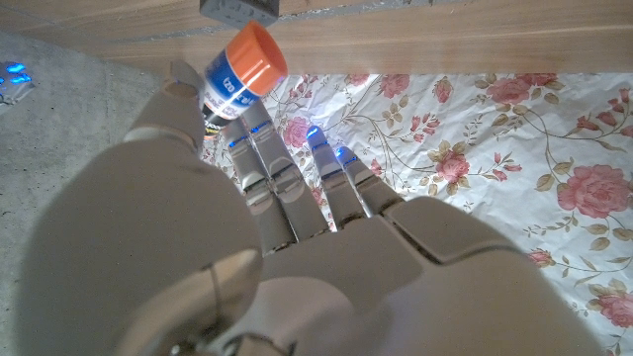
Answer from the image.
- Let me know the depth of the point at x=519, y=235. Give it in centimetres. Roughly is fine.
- about 40cm
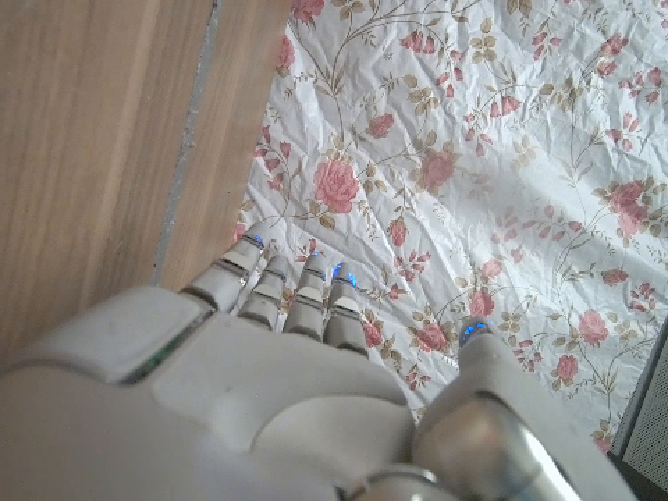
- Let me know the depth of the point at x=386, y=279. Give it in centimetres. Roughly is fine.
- about 54cm
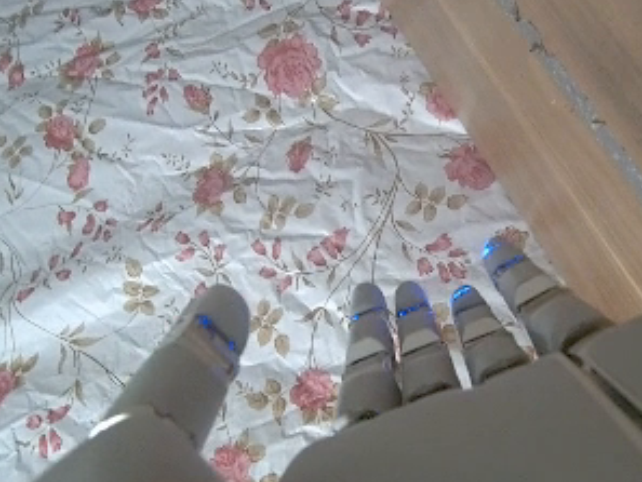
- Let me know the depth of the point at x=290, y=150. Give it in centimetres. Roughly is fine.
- about 63cm
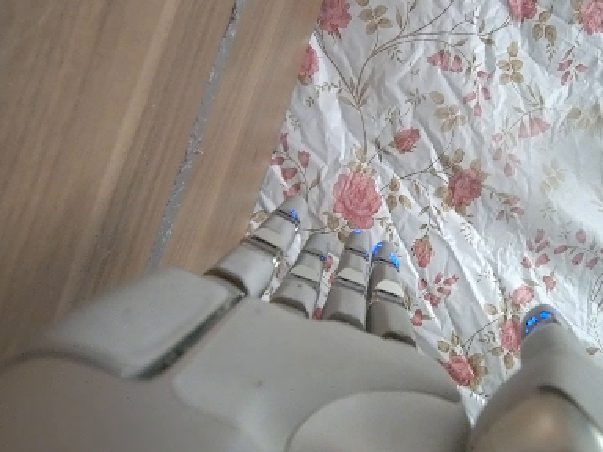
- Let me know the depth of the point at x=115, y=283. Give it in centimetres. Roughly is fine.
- about 25cm
